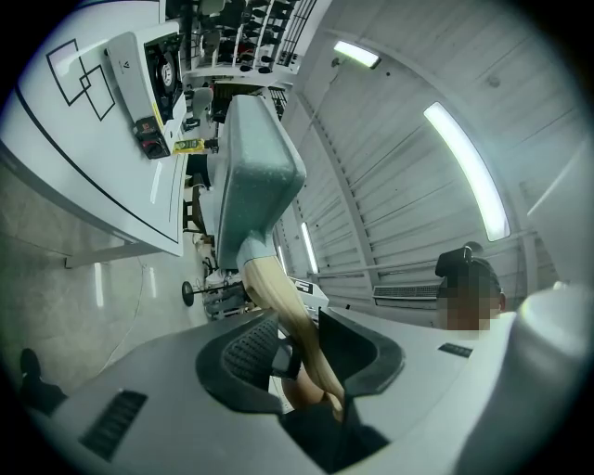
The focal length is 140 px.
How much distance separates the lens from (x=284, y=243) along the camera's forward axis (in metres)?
5.245

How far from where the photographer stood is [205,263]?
3210mm

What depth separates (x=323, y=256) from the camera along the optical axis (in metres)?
3.452

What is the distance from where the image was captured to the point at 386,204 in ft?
5.669

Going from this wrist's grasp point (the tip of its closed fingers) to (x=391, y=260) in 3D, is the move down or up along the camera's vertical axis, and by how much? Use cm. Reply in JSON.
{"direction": "down", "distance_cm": 27.5}

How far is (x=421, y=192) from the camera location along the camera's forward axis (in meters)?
1.251

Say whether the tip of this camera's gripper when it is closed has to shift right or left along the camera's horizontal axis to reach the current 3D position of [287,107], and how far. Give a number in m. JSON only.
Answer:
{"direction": "left", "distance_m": 0.278}

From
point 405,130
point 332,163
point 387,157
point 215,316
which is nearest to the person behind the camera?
point 405,130

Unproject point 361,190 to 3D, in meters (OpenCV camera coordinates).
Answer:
(1.053, -0.763, 2.089)

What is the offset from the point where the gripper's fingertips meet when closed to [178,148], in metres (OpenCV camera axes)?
(-0.477, -0.408, 0.293)

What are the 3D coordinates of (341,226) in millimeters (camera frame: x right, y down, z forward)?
(886, -215, 2703)

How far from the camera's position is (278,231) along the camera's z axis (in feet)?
17.191

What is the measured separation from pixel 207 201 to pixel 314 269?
2.472 meters

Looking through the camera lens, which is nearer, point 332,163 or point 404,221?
point 404,221

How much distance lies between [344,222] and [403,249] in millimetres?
1194

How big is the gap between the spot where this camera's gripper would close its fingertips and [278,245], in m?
5.093

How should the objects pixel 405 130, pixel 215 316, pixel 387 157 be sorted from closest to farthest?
1. pixel 405 130
2. pixel 387 157
3. pixel 215 316

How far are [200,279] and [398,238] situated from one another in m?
3.781

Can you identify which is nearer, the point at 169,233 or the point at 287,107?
the point at 169,233

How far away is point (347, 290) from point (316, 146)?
10.819 ft

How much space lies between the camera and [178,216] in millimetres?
517

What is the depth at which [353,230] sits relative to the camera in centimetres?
213.3

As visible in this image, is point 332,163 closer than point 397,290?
No

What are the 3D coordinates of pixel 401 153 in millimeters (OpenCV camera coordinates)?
(1312, -1055, 1354)

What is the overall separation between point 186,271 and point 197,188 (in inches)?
63.43

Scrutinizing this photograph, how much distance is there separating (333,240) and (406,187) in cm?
179.0

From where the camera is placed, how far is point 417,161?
120.8 centimetres
